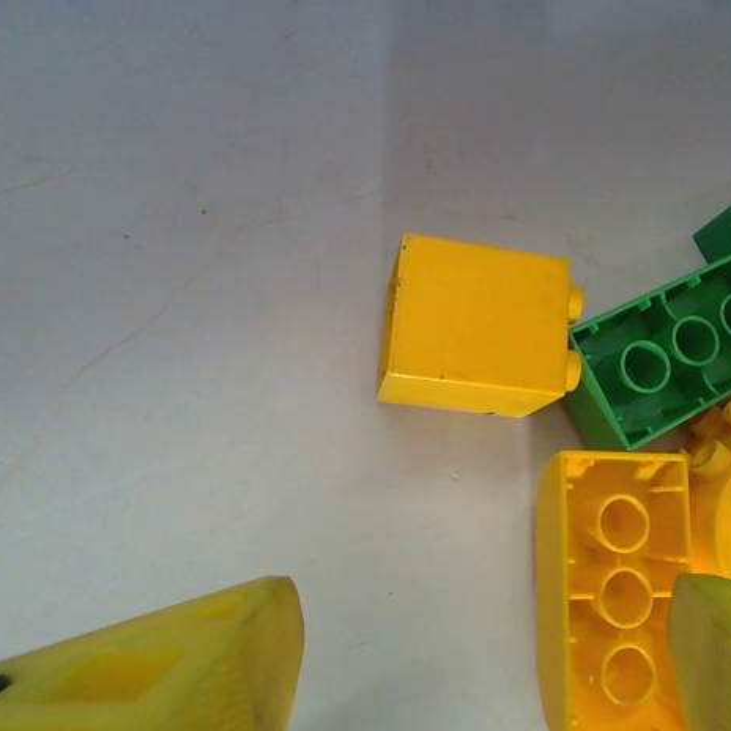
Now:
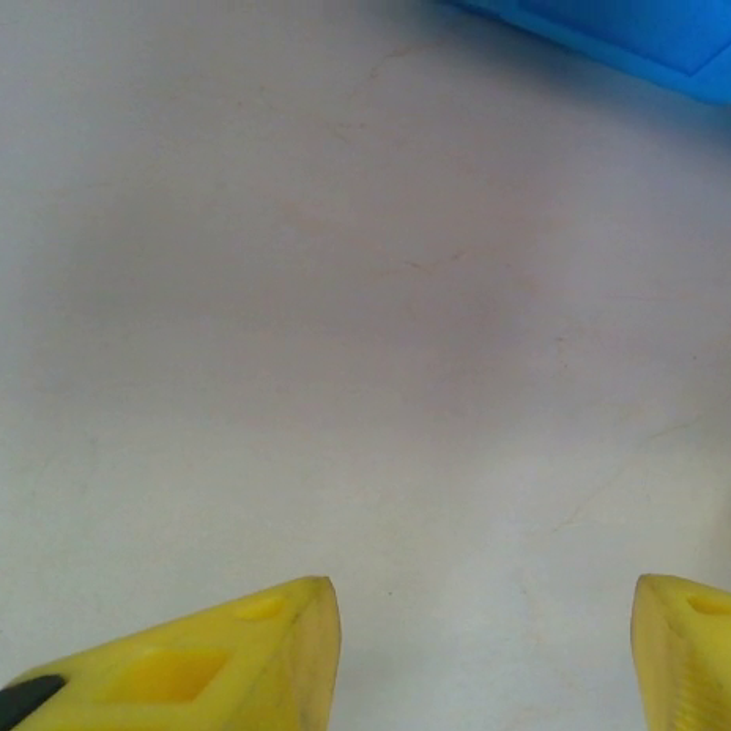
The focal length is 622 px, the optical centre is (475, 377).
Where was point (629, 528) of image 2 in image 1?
[80, 509]
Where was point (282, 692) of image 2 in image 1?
on the gripper
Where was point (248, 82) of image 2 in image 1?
out of view
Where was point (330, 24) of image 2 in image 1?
out of view
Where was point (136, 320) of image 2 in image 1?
out of view
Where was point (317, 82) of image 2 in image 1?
out of view
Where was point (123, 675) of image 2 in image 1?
on the gripper
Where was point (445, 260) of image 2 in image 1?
out of view
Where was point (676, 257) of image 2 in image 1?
[62, 110]
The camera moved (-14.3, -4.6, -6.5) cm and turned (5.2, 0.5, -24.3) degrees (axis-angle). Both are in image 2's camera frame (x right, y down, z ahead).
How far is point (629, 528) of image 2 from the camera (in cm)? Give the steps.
Same point in image 1: (80, 509)
Lens distortion: small
Without the rotation = (80, 509) rotated by (-5.2, -0.5, 24.3) degrees = (37, 388)
Disparity in x = 37 - 629 = -592 px
Pixels from centre = 37 - 475 = -438 px
Depth = (focal length * move right - pixels from centre * move ahead) / disparity = (622 * (-14.3) - (-438) * (-6.5)) / (-592) = (-8894.6 - 2847) / (-592) = -11741.6 / (-592) = 19.8 cm
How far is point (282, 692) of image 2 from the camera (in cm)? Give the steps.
Same point in image 1: it moves with the camera, so can't triangulate
Depth: about 7.1 cm
